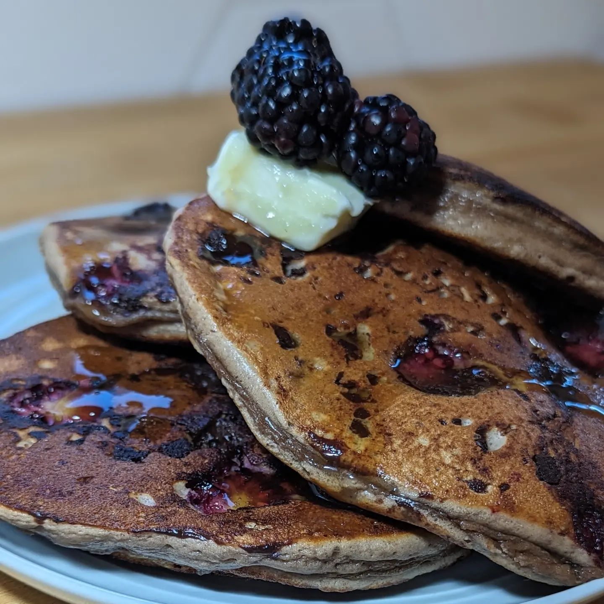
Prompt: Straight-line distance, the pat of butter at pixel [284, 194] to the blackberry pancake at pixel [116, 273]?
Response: The distance is about 4 cm.

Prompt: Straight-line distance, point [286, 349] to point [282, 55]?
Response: The distance is about 5 cm.

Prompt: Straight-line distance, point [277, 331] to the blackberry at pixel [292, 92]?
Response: The distance is about 4 cm.

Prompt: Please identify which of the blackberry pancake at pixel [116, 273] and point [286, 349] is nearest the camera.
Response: The closer one is point [286, 349].

